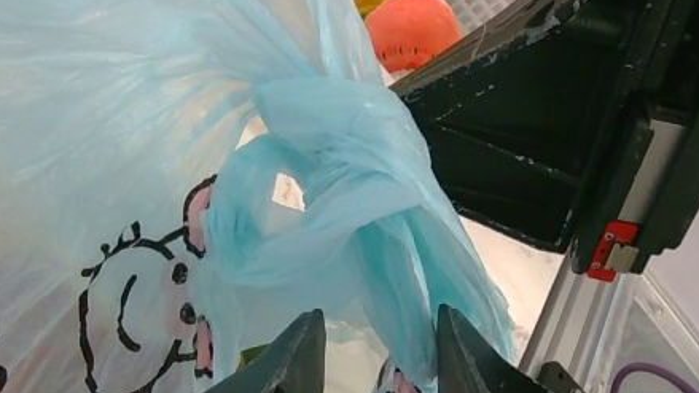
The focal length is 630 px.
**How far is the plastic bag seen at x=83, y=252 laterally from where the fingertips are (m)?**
0.085 m to the left

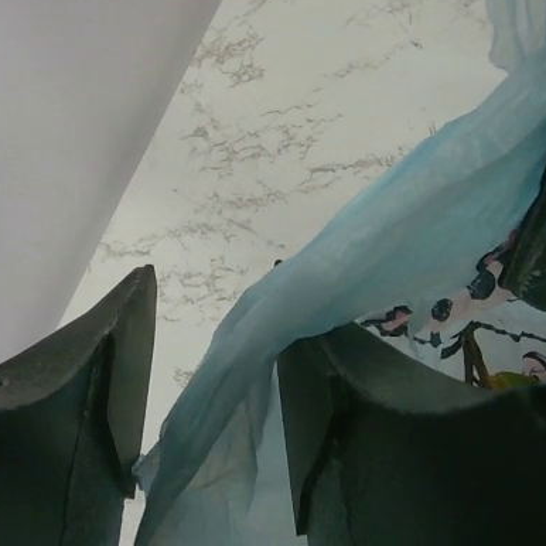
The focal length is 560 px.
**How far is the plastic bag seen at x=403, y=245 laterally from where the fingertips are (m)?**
0.035 m to the right

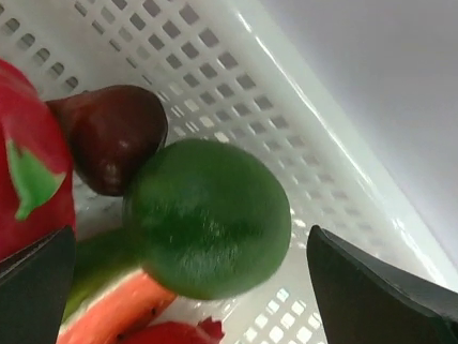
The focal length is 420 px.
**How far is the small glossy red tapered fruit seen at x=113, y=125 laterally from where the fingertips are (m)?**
0.030 m to the left

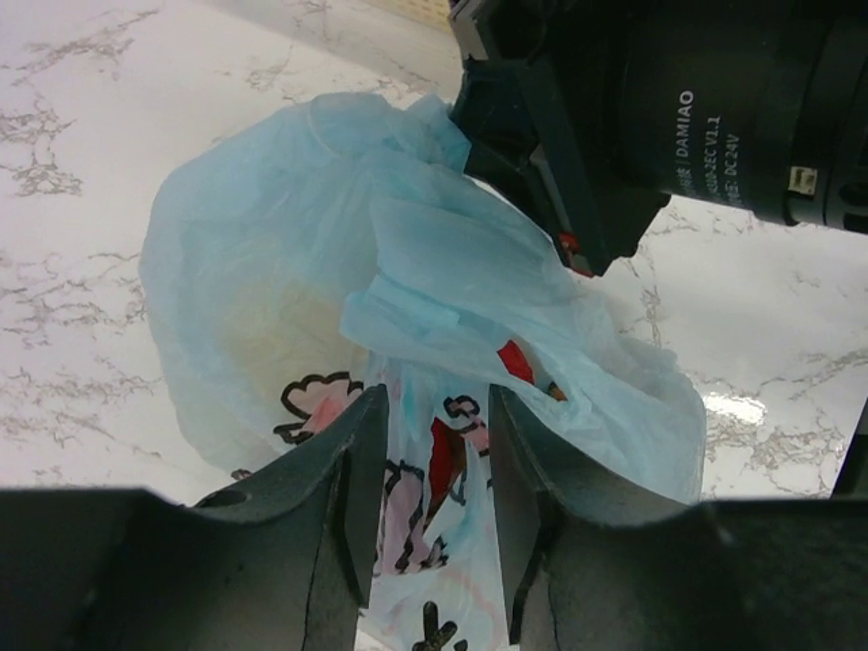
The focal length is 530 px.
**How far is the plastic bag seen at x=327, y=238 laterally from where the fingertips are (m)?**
0.037 m to the left

